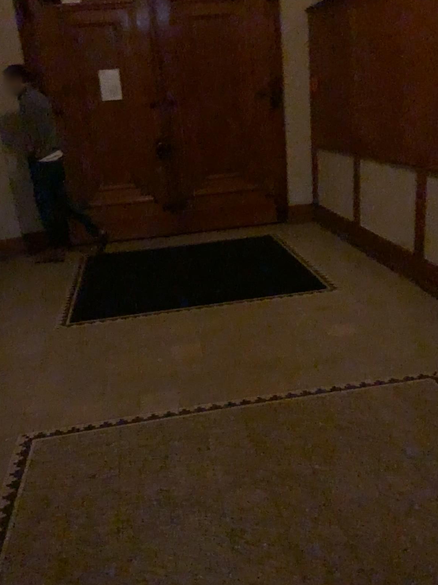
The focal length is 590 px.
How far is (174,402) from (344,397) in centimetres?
88

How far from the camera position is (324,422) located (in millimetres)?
2764

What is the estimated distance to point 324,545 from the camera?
202 cm

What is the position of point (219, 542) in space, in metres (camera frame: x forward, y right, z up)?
(2.07, 0.00, -0.88)

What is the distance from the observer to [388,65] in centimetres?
445

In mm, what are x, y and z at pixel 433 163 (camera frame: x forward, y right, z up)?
(3977, 1448, 873)

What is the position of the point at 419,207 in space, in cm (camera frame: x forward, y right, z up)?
(427, 145, 61)

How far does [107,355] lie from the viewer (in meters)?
3.73

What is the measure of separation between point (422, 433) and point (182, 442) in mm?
1077

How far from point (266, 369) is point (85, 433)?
3.51 feet

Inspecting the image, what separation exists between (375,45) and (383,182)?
1062mm

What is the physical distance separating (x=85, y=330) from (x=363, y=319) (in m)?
1.92

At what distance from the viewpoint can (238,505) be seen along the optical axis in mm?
2255

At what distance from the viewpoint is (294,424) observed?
109 inches

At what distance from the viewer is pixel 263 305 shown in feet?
14.2

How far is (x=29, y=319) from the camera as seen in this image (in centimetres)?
446

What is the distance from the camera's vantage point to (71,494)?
2.41 m
